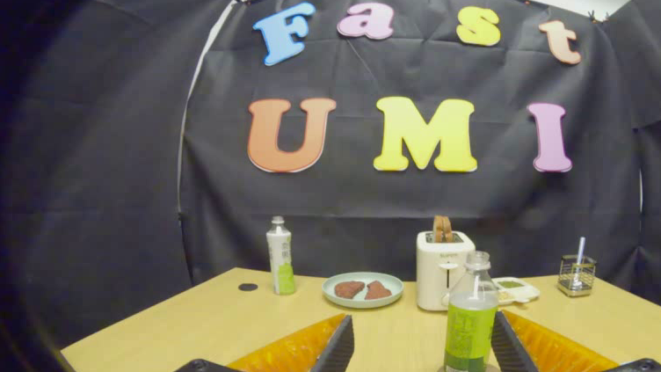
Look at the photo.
Measured point to point, the bottle seen at x=470, y=323 and the spot at x=546, y=247 are 0.724 m apart.
The estimated depth of the spot at x=547, y=186 from the camera is 0.730 m.
Along the camera's viewing axis, the bottle seen at x=470, y=323 is 0.247 m out.
The z-distance from the camera to the spot at x=644, y=270 is 0.510 m.
The camera is separated from the spot at x=420, y=282 by 0.529 m.
